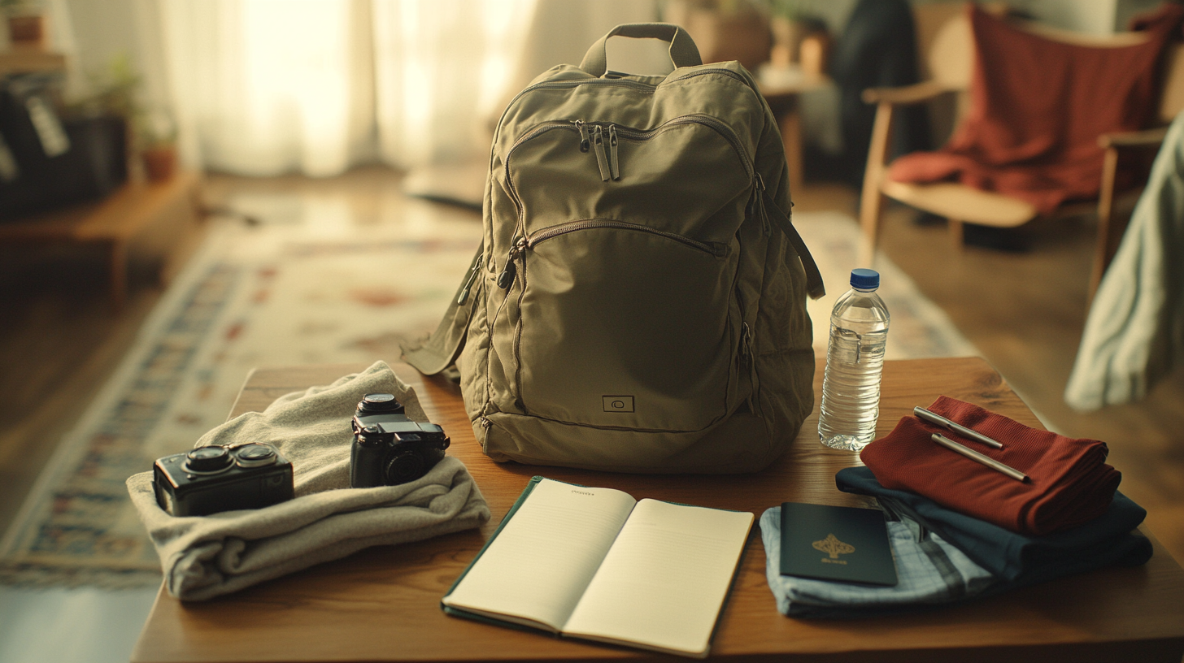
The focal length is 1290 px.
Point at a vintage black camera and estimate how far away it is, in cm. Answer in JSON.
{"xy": [221, 479], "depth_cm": 120.5}
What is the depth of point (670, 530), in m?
1.27
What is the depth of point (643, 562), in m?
1.22
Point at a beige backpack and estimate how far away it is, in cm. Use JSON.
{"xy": [635, 276], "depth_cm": 131.8}
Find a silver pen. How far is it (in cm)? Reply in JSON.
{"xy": [955, 426], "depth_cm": 131.4}
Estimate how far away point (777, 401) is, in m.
1.39
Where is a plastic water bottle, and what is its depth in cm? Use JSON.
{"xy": [854, 364], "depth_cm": 149.1}
